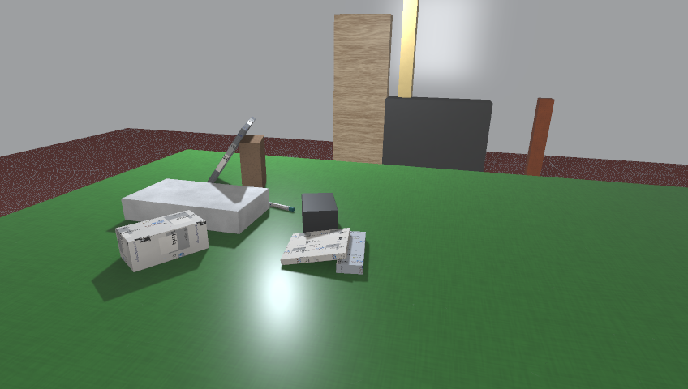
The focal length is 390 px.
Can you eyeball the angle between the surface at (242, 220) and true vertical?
0 deg
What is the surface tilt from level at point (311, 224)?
90 deg
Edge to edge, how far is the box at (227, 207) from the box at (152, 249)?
25 millimeters
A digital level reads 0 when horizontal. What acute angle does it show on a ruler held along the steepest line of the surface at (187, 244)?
90 deg
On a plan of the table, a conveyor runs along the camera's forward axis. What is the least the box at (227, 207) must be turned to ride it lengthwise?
77 deg
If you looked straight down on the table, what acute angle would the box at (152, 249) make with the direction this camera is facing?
46 deg
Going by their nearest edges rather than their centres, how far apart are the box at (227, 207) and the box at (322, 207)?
77 millimeters
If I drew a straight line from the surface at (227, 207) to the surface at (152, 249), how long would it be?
146 millimeters
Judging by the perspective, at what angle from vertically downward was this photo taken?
70 deg
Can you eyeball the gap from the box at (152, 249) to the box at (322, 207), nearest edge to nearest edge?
153 millimeters
